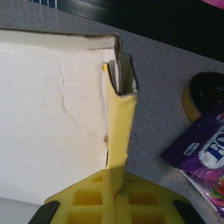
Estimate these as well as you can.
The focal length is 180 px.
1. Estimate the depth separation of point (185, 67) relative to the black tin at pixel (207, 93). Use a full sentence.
The depth of point (185, 67) exceeds that of the black tin at pixel (207, 93) by 69 millimeters.
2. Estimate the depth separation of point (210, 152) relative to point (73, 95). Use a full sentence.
The depth of point (210, 152) exceeds that of point (73, 95) by 118 millimeters.
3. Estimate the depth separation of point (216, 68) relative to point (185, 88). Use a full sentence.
The depth of point (216, 68) exceeds that of point (185, 88) by 72 millimeters.
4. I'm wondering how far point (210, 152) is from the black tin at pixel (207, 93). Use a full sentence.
The distance separating the black tin at pixel (207, 93) and point (210, 152) is roughly 122 millimeters.
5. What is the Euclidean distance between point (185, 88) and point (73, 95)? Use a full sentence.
In the real scene, point (185, 88) and point (73, 95) are separated by 265 millimeters, point to point.
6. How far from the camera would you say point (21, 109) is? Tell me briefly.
The photo places point (21, 109) at a depth of 86 millimeters.
